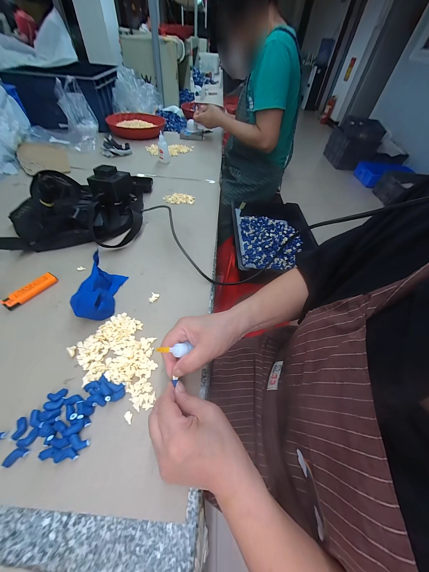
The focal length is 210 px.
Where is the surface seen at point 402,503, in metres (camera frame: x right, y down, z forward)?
(0.118, 0.137, 0.130)

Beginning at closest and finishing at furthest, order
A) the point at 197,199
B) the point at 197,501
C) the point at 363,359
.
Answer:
the point at 363,359
the point at 197,501
the point at 197,199

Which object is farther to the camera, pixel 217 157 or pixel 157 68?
pixel 157 68

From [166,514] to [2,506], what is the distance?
0.16 meters

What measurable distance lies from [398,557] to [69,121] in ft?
4.37

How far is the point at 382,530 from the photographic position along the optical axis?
0.13m

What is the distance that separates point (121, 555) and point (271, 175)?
3.636 ft

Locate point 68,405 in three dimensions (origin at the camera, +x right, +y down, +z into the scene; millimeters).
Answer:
(-177, 145, 250)

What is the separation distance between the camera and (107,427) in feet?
0.80

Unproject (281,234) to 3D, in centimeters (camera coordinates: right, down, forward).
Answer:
(26.8, -20.5, 81.6)

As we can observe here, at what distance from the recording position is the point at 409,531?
0.406 feet

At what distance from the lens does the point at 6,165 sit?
2.183 feet

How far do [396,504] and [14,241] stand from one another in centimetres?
60.6

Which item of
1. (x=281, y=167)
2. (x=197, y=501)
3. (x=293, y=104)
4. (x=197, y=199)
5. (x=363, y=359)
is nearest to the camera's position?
(x=363, y=359)

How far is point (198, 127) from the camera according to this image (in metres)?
0.96

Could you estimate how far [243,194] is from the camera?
3.240ft

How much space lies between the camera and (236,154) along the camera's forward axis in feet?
3.20

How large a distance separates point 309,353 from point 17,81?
1.41 metres

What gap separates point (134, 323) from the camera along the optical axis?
1.070 ft

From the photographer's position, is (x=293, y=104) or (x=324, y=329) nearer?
(x=324, y=329)

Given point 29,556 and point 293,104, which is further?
point 293,104

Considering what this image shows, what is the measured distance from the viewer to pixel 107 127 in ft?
3.18

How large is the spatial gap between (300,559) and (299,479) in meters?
0.07
